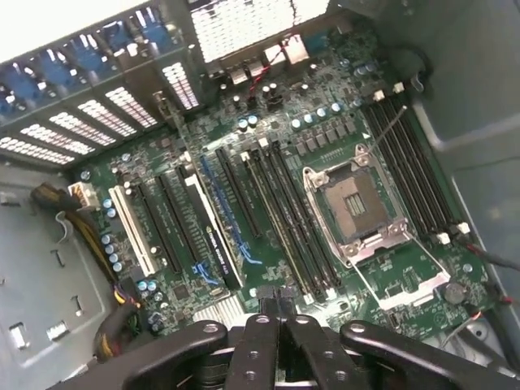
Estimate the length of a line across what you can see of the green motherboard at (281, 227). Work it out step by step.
Real size ≈ 30.3 cm
Opposite edges: (139, 292), (434, 158)
Size in pixels = √((434 - 139)² + (292 - 158)²) = 324 px
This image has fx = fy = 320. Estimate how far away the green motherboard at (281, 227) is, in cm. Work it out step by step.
Depth = focal length · real size / size in pixels = 320 · 30.3 / 324 = 29.9 cm
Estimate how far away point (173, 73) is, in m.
0.221
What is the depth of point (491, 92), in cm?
21.9
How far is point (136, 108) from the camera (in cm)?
24.6
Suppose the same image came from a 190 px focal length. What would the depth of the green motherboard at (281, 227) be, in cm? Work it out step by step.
Depth = focal length · real size / size in pixels = 190 · 30.3 / 324 = 17.8 cm
